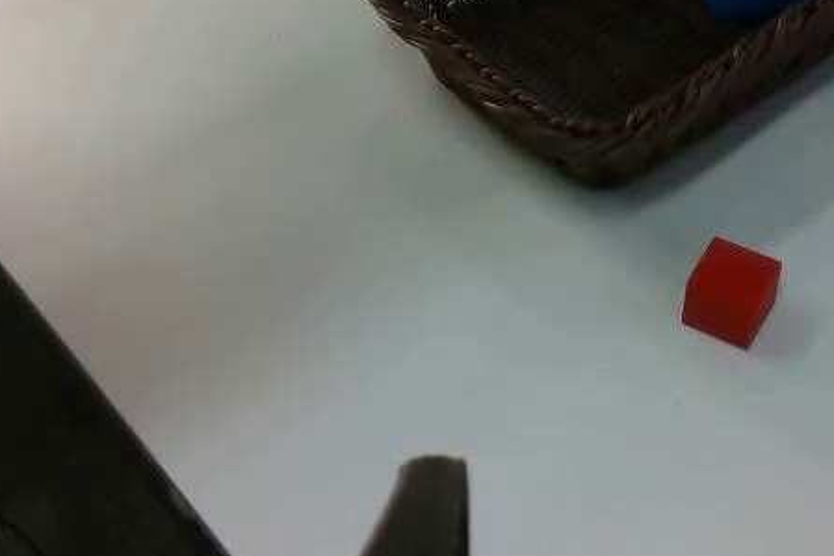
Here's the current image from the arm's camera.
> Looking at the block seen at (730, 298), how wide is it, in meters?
Approx. 0.033 meters.
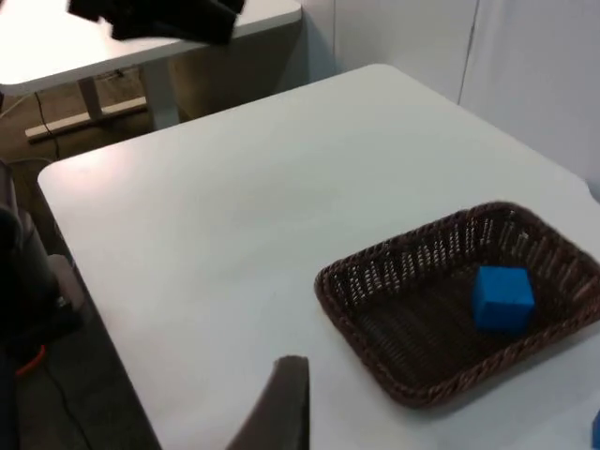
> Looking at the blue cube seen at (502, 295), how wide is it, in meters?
Approx. 0.063 meters.
